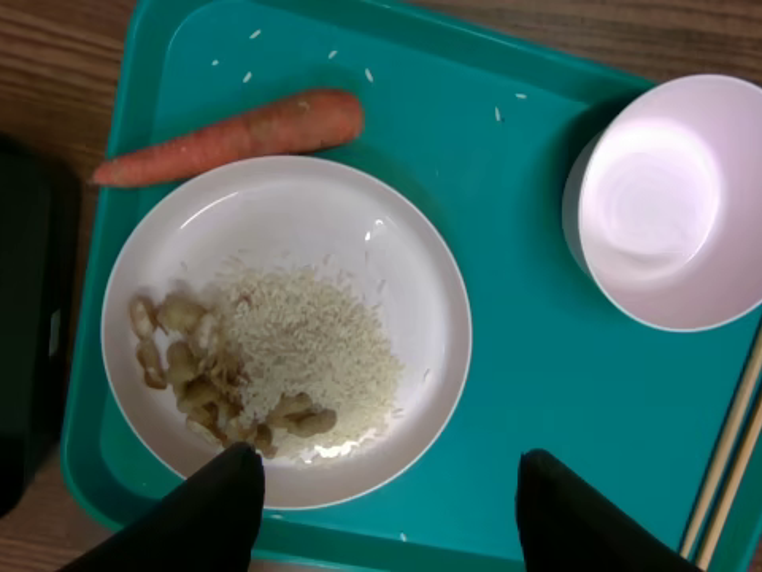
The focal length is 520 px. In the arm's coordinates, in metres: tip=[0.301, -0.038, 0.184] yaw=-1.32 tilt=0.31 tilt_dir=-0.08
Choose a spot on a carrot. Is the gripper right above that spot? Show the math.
Carrot: at (311, 121)
Where the gripper would land: (355, 296)
Offset right in the image ≈ -0.020 m
Offset up in the image ≈ 0.086 m
Image right, in the arm's axes = (cos(yaw), sin(yaw)) = (cos(-1.32), sin(-1.32)) = (0.248, -0.969)
Image up, in the arm's axes = (-sin(yaw), cos(yaw)) = (0.969, 0.248)
Move = offset right × image right + offset up × image up = -0.020 × (0.248, -0.969) + 0.086 × (0.969, 0.248) = (0.078, 0.041) m
New position = tip + move = (0.301, -0.038) + (0.078, 0.041) = (0.379, 0.003) m
Distance to move = √(0.078² + 0.041²) = 0.088 m
Lined up (within 0.02 m)? 0.088 ≥ 0.02, so no
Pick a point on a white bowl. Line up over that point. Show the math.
White bowl: at (688, 193)
Where the gripper would land: (355, 296)
Offset right in the image ≈ 0.184 m
Offset up in the image ≈ 0.056 m
Image right, in the arm's axes = (cos(yaw), sin(yaw)) = (cos(-1.32), sin(-1.32)) = (0.248, -0.969)
Image up, in the arm's axes = (-sin(yaw), cos(yaw)) = (0.969, 0.248)
Move = offset right × image right + offset up × image up = 0.184 × (0.248, -0.969) + 0.056 × (0.969, 0.248) = (0.100, -0.164) m
New position = tip + move = (0.301, -0.038) + (0.100, -0.164) = (0.401, -0.202) m
Distance to move = √(0.100² + (-0.164)²) = 0.192 m
Lined up to begin with (within 0.02 m)? 0.192 ≥ 0.02, so no
